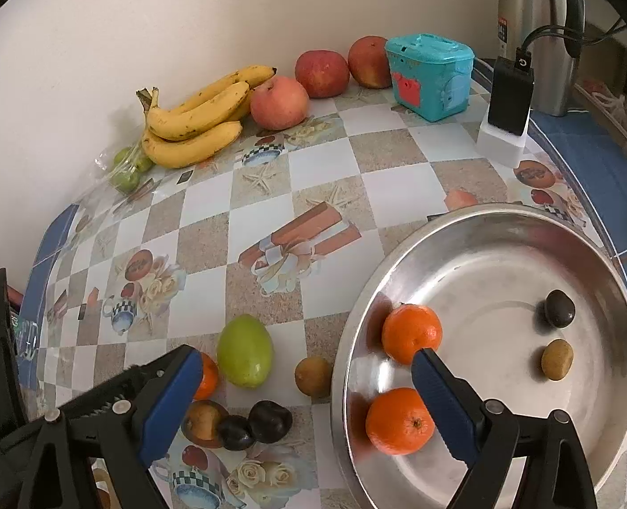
[request] The teal box or point (x=248, y=363), farther from camera?
[reply] The teal box.
[request] Give the pixel coordinates of the black charger.
[reply] (x=508, y=99)
[request] From this vantage point, how far off is point (x=429, y=455) (m)?
[reply] 0.124 m.
[request] Guess how far the steel bowl at (x=484, y=218) is from the lens. Give it in m.
[reply] 0.160 m.
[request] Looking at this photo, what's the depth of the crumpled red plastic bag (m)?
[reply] Not found.
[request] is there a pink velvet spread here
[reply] No.
